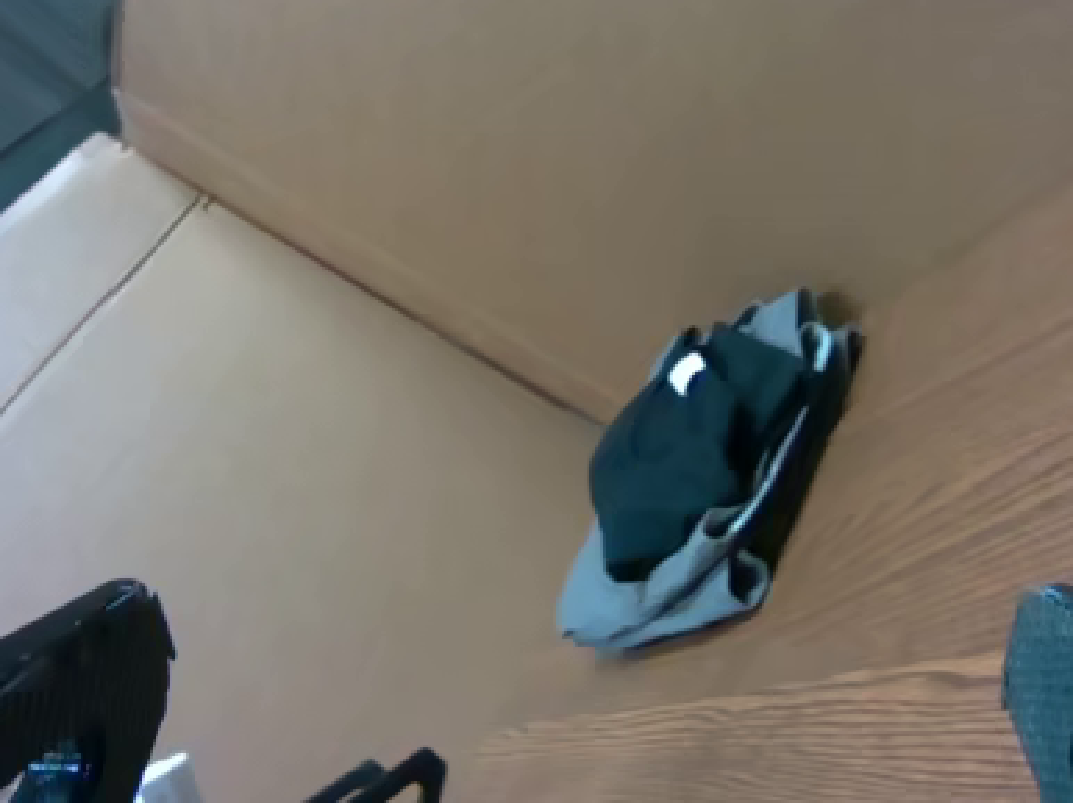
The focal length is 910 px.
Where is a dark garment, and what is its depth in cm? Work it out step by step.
Position in the image: (685, 443)
Endpoints: (607, 551), (768, 346)
Apparent size = √((768 − 607)² + (551 − 346)²) = 261 px
Actual size ≈ 21.0 cm
Distance = focal length × actual size / apparent size = 910 × 21.0 / 261 = 73.2 cm
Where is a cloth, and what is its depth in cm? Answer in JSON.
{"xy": [701, 584], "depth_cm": 63.9}
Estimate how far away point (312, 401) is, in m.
1.084
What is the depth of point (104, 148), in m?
1.119
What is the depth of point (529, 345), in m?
1.074
